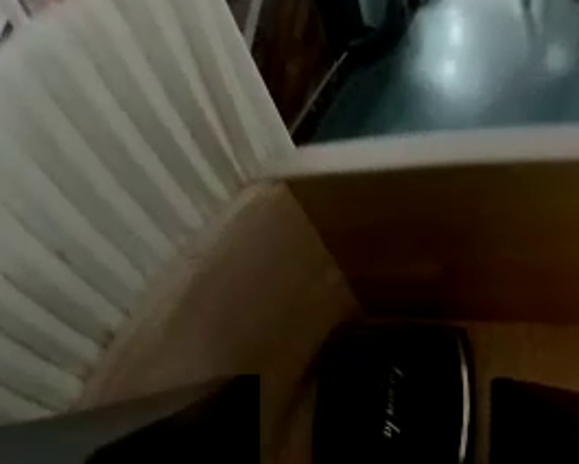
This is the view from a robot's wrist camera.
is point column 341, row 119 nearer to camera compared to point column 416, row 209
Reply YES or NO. NO.
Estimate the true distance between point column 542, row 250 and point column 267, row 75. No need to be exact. 119 centimeters.
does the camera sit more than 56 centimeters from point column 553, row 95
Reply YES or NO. YES.
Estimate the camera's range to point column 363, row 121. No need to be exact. 141 centimeters.
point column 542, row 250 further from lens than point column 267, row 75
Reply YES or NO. NO.
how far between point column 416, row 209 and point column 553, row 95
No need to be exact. 151 centimeters.
